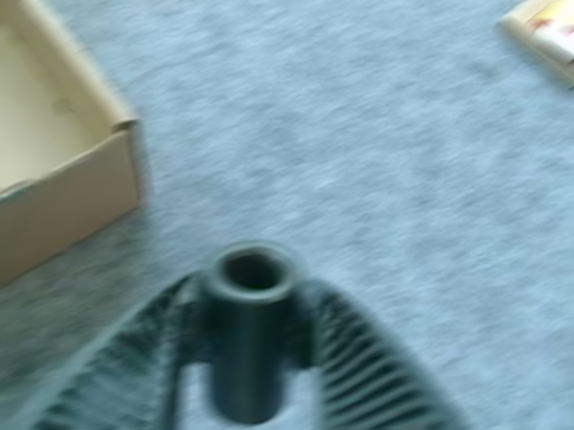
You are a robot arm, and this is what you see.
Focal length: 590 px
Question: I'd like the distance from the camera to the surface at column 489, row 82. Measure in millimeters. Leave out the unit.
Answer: 273

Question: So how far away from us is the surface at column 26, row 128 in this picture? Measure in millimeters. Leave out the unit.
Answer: 227

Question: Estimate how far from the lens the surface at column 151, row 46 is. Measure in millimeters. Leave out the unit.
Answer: 257

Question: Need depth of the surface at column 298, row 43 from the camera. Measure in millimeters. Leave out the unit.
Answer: 269

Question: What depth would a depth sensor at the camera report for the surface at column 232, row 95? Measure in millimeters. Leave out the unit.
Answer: 250

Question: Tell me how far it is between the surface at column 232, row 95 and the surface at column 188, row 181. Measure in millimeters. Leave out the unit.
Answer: 47

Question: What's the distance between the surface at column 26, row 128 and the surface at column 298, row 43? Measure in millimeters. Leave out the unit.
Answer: 123

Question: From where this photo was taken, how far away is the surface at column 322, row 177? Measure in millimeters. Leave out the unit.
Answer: 236

